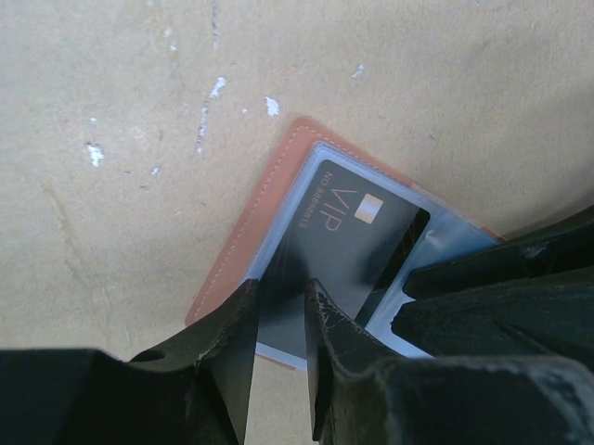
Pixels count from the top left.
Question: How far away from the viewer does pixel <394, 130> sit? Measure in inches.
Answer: approximately 6.0 inches

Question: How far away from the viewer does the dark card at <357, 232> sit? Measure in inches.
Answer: approximately 6.1 inches

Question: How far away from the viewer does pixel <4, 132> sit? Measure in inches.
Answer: approximately 5.2 inches

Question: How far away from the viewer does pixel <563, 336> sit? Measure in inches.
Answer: approximately 4.2 inches

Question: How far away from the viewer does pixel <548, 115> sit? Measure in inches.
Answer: approximately 6.2 inches

